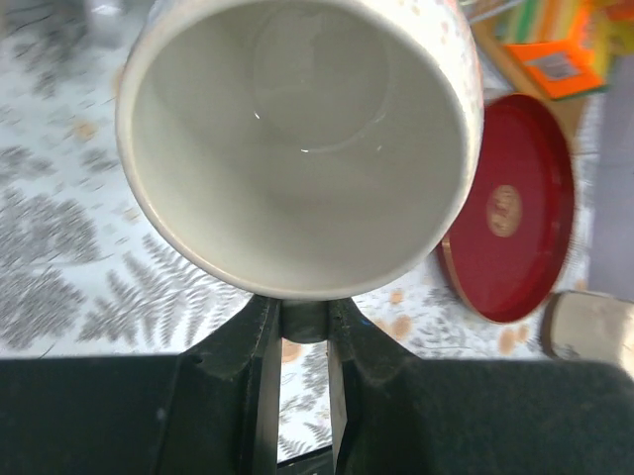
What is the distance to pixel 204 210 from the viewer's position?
0.356ft

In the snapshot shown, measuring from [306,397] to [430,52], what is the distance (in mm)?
373

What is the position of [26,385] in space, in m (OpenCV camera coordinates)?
(-0.024, 0.012, 0.032)

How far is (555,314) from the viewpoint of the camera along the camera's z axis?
1.949 feet

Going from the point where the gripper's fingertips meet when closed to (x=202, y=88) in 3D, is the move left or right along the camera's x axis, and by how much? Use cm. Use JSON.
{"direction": "left", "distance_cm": 2.8}

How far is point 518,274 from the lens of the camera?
55.8 cm

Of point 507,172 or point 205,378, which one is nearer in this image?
point 205,378

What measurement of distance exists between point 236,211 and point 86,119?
8.58 inches

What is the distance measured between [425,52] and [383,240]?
49 mm

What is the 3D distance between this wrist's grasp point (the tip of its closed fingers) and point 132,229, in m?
0.196

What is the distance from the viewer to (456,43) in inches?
2.94

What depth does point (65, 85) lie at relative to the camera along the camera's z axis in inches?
10.31

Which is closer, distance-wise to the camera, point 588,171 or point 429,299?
point 429,299

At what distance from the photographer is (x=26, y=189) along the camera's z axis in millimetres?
256

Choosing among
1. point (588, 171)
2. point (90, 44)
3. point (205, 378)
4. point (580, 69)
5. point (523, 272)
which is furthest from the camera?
point (588, 171)

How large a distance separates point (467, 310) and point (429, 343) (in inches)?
3.05

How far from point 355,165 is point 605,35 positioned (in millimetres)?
540

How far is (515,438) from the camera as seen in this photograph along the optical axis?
0.030m

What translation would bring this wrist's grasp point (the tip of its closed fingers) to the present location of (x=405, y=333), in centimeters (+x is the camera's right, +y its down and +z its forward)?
(11.4, 9.1, 30.5)

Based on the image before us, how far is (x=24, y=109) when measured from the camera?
251mm

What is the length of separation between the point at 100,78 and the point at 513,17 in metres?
0.473

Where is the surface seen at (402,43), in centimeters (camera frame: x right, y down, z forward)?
(1.6, -3.5, 6.8)

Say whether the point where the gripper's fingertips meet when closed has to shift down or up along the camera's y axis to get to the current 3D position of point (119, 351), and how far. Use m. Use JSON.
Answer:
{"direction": "down", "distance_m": 0.067}

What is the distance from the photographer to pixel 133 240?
0.293 metres

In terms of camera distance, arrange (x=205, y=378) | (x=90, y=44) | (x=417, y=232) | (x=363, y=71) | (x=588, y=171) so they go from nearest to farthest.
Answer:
(x=205, y=378) < (x=417, y=232) < (x=363, y=71) < (x=90, y=44) < (x=588, y=171)

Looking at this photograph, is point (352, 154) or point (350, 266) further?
point (352, 154)

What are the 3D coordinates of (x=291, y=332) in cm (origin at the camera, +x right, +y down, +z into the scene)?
(-0.6, 2.9, 12.4)
